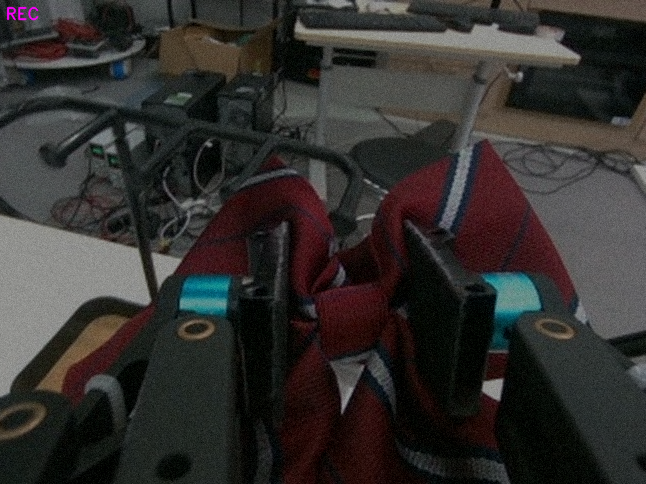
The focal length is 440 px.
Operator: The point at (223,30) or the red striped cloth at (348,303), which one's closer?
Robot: the red striped cloth at (348,303)
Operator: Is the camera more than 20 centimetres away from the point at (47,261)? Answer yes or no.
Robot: yes
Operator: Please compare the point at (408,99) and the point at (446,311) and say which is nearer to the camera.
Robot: the point at (446,311)
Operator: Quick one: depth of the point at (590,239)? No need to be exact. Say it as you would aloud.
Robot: one hundred seventy-four centimetres
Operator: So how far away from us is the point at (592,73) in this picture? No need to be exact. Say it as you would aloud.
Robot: two hundred twenty-three centimetres
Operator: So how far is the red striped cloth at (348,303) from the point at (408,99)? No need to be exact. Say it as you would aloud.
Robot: one hundred eighty-two centimetres
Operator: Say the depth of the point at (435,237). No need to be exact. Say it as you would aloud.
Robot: ten centimetres
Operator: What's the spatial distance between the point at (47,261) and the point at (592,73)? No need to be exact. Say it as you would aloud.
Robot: two hundred fifty-seven centimetres
